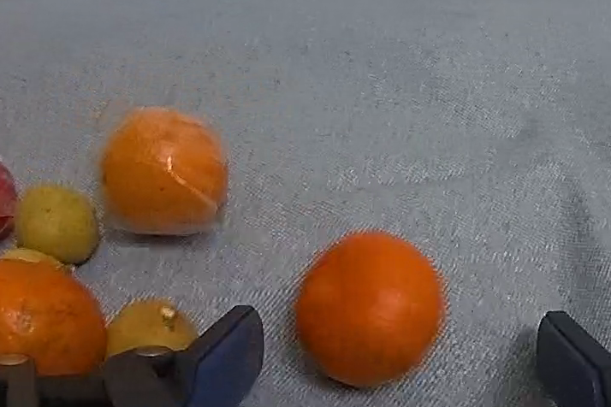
Q: If the orange ball at (x=163, y=168) were shoved sideways into the orange fruit at (x=368, y=307), which side of the orange ball at (x=163, y=168) would take the hit, right or left, as the camera sees it?
A: right
Q: A bar sliding in from the left side of the image would reach which one last, the orange fruit at (x=368, y=307) or the orange ball at (x=163, y=168)?
A: the orange fruit
